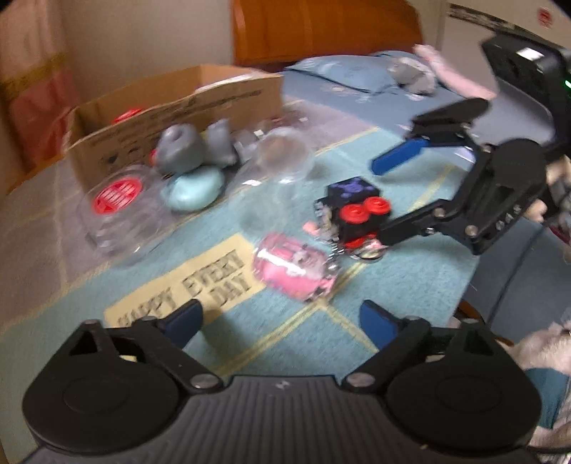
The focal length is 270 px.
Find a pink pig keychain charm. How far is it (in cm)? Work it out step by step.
Pixel: (294, 266)
Opposite edges: (255, 250), (333, 286)
Size in pixels = √((333 - 255)² + (286 - 250)²) = 86 px
Real size ≈ 5.1 cm
Distance = focal length · real size / size in pixels = 270 · 5.1 / 86 = 16.0 cm
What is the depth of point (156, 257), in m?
0.187
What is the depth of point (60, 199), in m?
0.239
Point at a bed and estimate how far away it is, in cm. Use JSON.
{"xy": [357, 81], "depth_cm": 85.5}
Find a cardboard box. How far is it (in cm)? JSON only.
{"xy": [171, 117], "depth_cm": 22.0}
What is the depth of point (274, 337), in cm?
14.7
